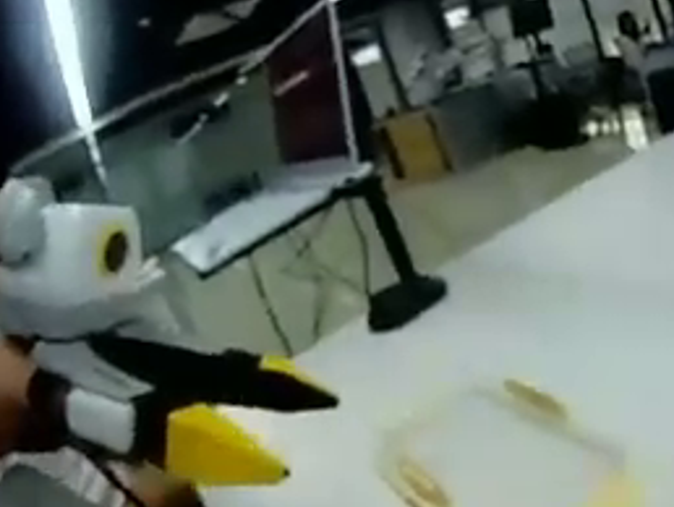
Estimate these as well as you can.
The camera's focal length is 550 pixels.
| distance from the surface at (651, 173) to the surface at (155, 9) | 4.36 metres |
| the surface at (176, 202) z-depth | 4.80 metres |
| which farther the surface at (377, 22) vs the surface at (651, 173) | The surface at (377, 22) |
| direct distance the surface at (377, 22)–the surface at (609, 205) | 4.86 metres |
